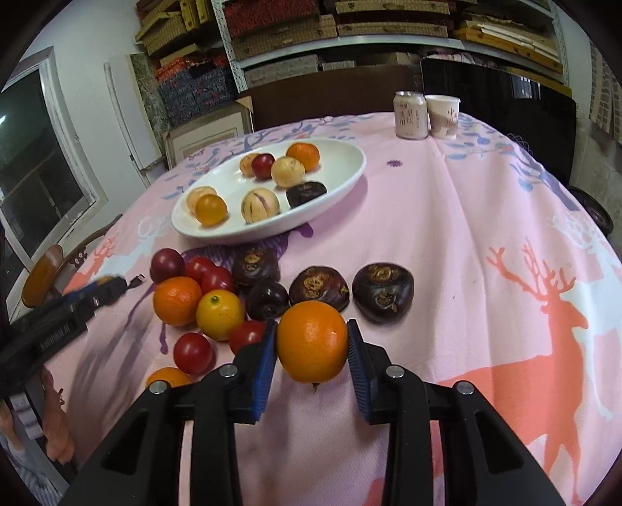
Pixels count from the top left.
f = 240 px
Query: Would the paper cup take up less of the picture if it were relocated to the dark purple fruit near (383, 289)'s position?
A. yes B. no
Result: B
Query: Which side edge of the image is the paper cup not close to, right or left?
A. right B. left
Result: B
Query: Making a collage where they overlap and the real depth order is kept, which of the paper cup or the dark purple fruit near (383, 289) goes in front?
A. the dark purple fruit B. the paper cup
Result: A
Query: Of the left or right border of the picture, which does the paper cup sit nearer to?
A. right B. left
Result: A
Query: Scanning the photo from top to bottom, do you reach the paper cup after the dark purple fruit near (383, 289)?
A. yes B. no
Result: B
